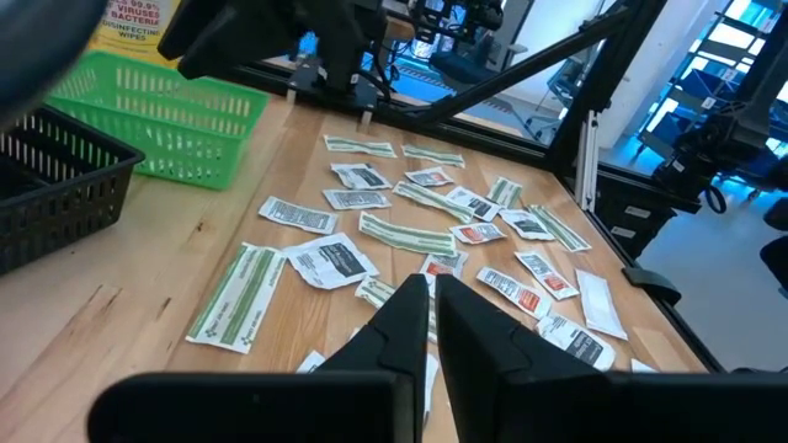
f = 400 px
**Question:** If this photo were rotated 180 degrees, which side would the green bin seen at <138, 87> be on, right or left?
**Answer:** right

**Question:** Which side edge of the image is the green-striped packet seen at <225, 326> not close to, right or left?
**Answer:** right

